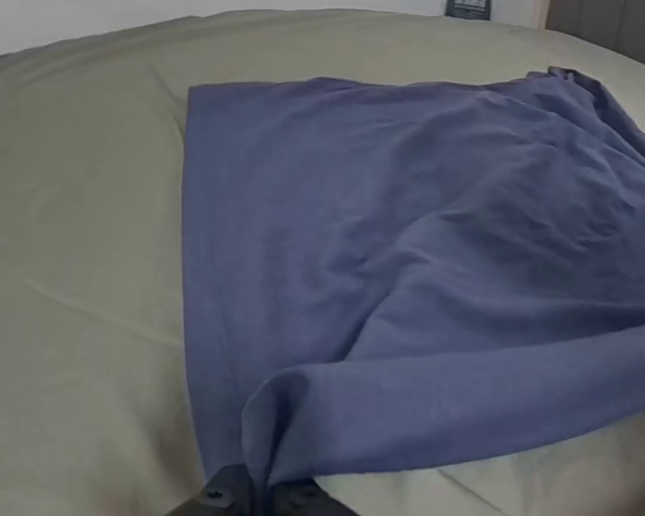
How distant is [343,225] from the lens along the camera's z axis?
0.268m

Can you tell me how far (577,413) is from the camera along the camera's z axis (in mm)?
179

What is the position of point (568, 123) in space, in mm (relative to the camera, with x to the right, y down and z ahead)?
(280, -152, 417)

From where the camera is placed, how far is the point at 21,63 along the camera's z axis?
655mm

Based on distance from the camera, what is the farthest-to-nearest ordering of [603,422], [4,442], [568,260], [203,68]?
[203,68] → [568,260] → [603,422] → [4,442]

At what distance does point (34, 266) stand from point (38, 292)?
2.8 cm

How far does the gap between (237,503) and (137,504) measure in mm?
102

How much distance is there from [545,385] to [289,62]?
0.530 m

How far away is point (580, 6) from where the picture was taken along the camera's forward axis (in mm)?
989

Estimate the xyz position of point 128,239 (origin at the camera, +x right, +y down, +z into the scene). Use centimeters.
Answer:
(-13.2, -1.4, 26.8)

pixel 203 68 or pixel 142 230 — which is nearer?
pixel 142 230

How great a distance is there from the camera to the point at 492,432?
6.64 inches

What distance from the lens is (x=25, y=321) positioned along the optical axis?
209 millimetres

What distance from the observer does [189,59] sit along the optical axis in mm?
576

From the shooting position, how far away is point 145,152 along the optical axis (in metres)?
0.355

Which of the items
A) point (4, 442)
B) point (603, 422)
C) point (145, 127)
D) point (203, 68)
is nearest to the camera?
point (4, 442)

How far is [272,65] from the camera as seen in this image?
54.9 centimetres

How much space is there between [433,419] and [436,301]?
0.239ft

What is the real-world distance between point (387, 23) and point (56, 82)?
0.674 metres

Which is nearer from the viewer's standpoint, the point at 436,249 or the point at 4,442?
the point at 4,442

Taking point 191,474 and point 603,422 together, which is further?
point 603,422

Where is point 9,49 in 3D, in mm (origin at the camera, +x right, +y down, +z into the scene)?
(-804, -583, 823)

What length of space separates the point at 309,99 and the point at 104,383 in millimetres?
343
